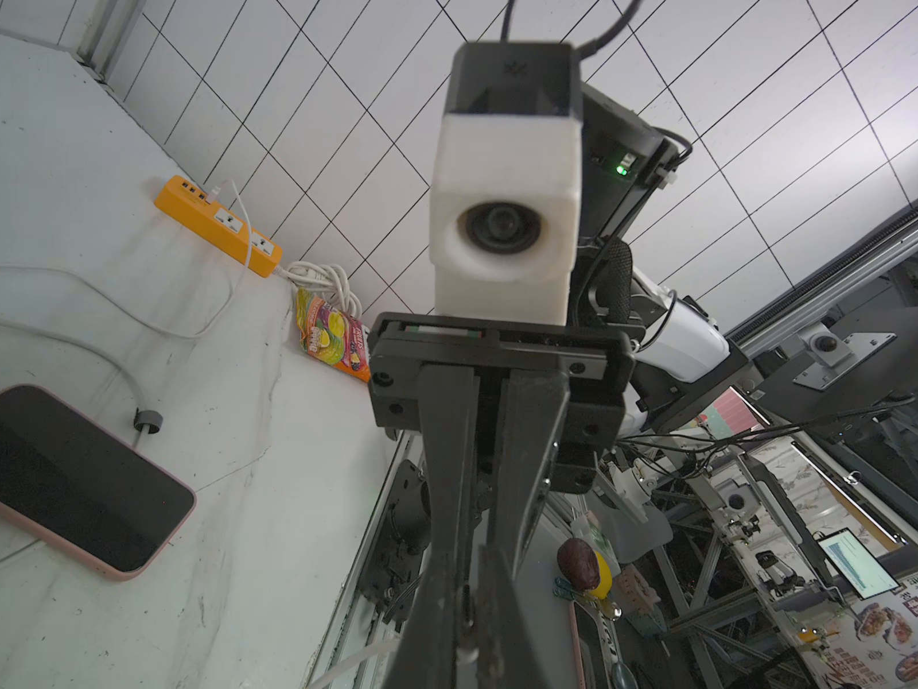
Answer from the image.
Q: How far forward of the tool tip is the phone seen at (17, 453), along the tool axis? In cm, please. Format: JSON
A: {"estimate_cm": 14.3}
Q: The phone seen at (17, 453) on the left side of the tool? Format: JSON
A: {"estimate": true}
